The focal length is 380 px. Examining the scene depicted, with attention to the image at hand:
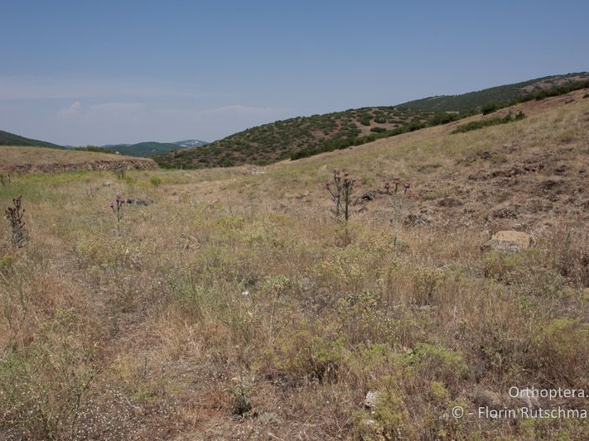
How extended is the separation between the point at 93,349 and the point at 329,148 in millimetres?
27457

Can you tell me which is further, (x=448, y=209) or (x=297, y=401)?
(x=448, y=209)

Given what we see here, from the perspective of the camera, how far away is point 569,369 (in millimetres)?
2533

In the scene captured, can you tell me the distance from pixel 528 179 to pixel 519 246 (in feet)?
15.9

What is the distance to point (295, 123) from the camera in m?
52.7

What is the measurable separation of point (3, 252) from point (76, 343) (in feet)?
10.9

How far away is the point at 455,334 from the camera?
10.1 ft

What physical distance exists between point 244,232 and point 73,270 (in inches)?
104

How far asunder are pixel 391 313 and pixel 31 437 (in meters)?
2.70

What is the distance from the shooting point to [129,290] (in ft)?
13.0

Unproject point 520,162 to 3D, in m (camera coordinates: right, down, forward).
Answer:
(6.26, -1.61, 10.62)

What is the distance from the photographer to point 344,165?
16234 mm

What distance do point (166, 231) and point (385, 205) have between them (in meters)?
6.07

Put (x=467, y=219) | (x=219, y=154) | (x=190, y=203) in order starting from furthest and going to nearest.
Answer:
1. (x=219, y=154)
2. (x=190, y=203)
3. (x=467, y=219)

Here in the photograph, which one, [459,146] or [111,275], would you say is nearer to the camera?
[111,275]

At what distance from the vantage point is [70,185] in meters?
14.7

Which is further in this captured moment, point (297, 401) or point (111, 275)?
point (111, 275)

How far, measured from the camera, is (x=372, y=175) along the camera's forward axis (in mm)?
13543

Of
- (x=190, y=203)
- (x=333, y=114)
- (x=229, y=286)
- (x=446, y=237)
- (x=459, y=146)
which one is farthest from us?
(x=333, y=114)

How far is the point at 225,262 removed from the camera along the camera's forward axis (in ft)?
15.9

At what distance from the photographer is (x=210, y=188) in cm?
1704

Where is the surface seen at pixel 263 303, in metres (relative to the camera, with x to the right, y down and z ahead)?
(-0.29, 0.78, 3.55)

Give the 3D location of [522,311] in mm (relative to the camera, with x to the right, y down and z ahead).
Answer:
(1931, 774, 3256)
